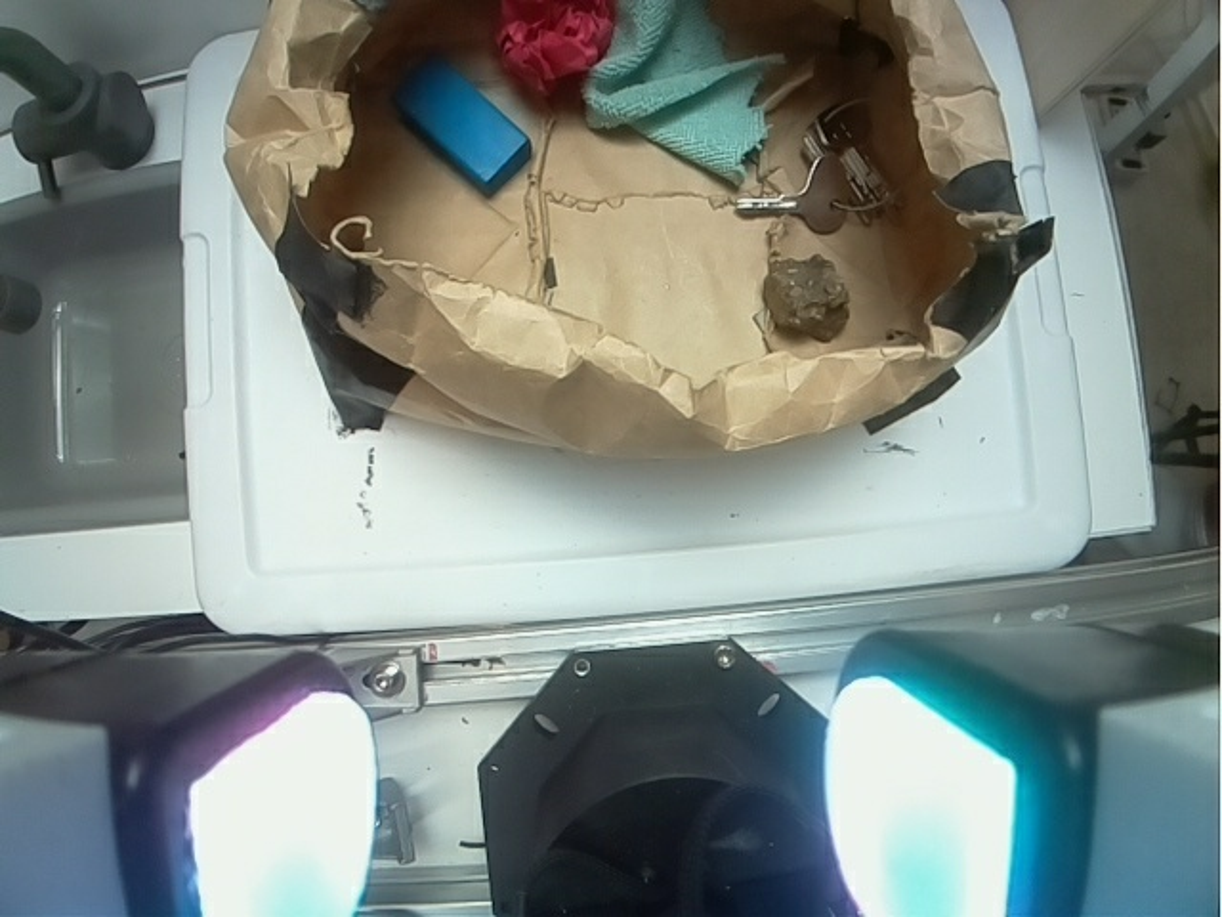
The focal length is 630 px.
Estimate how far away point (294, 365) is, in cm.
29.3
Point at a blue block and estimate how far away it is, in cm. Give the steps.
Location: (464, 123)
Edges: (435, 151), (486, 99)
Size in the image = √((486 - 435)² + (151 - 99)²) = 73 px
Physical size ≈ 3.3 cm
Depth = focal length × physical size / size in the image = 630 × 3.3 / 73 = 28.5 cm
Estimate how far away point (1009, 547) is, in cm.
28.6
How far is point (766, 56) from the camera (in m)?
0.278
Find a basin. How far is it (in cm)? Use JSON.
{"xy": [96, 363], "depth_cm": 30.5}
